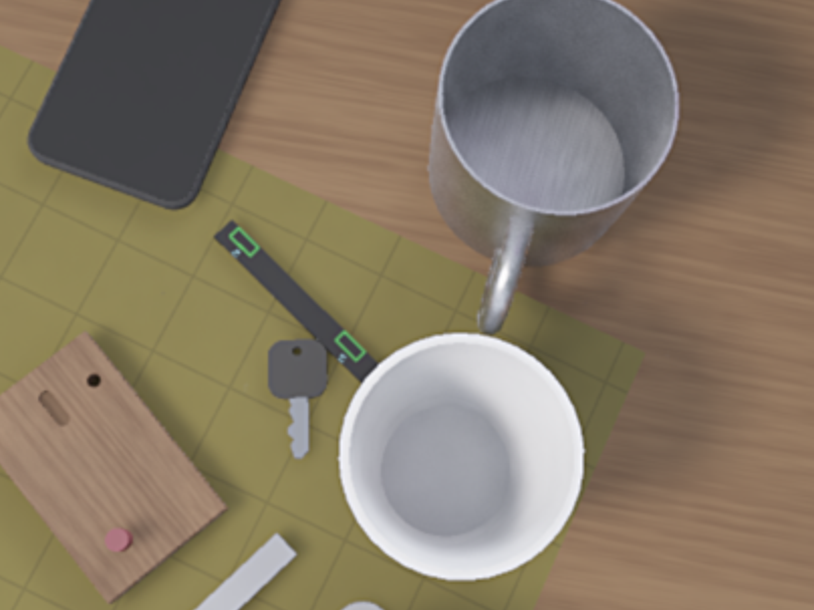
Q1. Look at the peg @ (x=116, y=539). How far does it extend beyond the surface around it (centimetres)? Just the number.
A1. 1.1

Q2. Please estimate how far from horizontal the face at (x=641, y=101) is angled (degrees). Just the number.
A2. 89

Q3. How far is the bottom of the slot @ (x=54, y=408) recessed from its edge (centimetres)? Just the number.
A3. 0.3

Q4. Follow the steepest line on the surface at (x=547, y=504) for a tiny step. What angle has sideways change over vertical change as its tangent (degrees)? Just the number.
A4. 9

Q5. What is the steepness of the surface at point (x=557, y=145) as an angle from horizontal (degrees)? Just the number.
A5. 0

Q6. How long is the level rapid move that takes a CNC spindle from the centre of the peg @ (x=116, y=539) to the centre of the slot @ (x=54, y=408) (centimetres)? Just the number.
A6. 6.1

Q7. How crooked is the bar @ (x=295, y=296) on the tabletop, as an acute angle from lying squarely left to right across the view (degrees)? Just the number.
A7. 45

